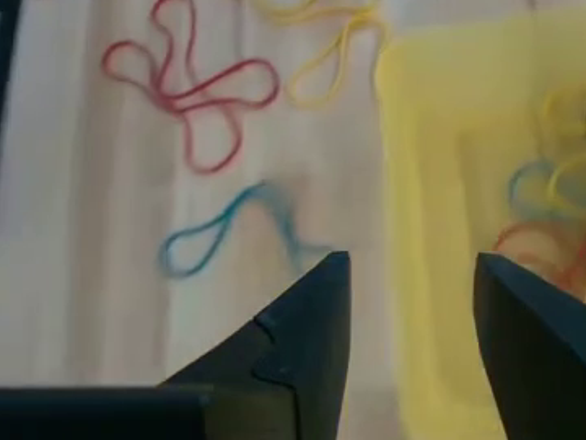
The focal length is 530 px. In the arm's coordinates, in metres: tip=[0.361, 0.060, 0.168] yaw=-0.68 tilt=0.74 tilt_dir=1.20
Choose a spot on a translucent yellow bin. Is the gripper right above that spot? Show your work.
Translucent yellow bin: pixel (466, 75)
Where the gripper would land: (484, 336)
Error right in the image ~ 0.001 m
Error up in the image ~ 0.131 m
Image right, in the arm's axes = (cos(yaw), sin(yaw)) = (cos(-0.68), sin(-0.68)) = (0.778, -0.629)
Image up, in the arm's axes = (-sin(yaw), cos(yaw)) = (0.629, 0.778)
Move = error right * image right + error up * image up = 0.001 * (0.778, -0.629) + 0.131 * (0.629, 0.778) = (0.083, 0.101) m
Target = tip + move = (0.361, 0.060) + (0.083, 0.101) = (0.444, 0.161) m
Length of the move = sqrt(0.083**2 + 0.101**2) = 0.131 m
Lined up (within 0.02 m)? 0.131 >= 0.02, so no
